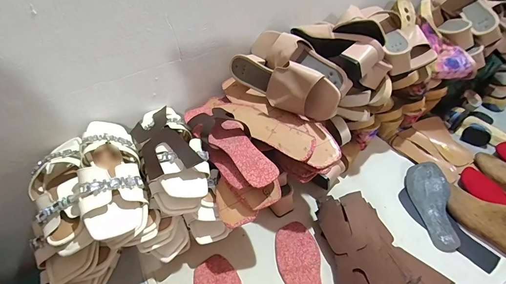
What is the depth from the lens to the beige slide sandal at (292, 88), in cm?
60.0
